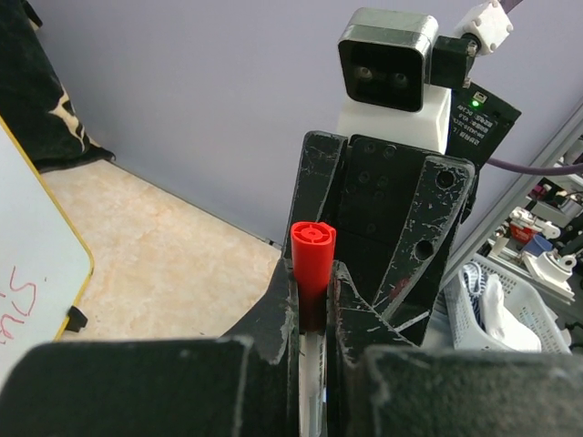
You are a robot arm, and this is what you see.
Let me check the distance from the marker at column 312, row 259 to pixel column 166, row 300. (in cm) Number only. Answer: 55.7
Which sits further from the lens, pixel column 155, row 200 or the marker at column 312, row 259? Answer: pixel column 155, row 200
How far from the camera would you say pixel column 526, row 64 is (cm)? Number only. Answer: 64.3
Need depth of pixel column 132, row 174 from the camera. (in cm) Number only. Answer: 91.3
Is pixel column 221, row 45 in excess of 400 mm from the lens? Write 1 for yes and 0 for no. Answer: 1
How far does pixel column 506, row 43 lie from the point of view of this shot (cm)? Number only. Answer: 63.5
